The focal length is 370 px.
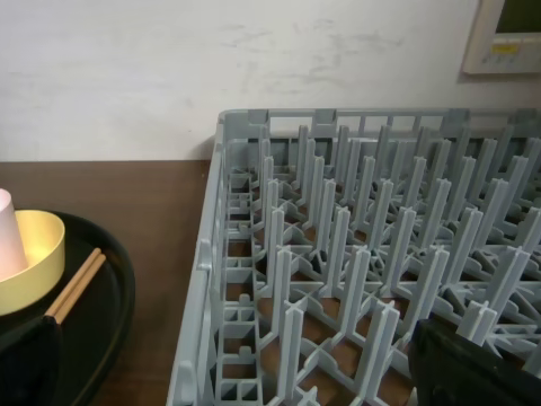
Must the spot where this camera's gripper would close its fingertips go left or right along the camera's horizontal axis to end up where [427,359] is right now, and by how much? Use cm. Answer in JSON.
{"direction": "right", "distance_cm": 4.7}

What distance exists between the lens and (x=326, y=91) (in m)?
0.60

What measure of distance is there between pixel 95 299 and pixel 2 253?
0.09 metres

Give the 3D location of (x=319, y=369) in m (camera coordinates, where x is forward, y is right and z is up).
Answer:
(0.274, 0.036, -0.123)

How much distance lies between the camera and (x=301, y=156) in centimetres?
53.1

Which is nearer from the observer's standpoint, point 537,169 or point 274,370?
point 274,370

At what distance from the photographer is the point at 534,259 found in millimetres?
400

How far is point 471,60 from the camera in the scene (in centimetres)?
58.7

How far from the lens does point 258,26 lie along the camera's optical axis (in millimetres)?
541

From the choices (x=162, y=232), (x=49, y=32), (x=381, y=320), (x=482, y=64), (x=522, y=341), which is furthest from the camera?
(x=482, y=64)

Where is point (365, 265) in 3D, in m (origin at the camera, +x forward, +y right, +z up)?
(0.267, 0.067, -0.044)

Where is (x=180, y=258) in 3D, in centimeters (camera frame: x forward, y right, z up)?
(39.2, -9.8, -6.1)

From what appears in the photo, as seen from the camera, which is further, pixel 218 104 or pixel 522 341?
pixel 218 104

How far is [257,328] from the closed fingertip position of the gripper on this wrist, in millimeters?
208

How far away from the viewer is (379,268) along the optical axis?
1.210ft

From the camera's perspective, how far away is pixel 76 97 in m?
0.56

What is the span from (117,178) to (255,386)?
419mm

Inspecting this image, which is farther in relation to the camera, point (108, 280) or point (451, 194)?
point (451, 194)

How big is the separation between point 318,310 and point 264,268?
74 millimetres

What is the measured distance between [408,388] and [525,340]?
108 millimetres

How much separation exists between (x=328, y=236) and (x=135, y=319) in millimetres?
204

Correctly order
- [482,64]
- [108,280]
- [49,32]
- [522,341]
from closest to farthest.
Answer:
[522,341], [108,280], [49,32], [482,64]

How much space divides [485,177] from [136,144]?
1.750 ft

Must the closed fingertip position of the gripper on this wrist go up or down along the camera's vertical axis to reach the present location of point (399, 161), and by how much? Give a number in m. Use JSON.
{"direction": "up", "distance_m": 0.089}

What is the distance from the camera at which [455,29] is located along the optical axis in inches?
22.59

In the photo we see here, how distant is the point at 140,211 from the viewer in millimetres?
475

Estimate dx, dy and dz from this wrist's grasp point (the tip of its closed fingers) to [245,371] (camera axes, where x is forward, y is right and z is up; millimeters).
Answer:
(170, -9, -88)
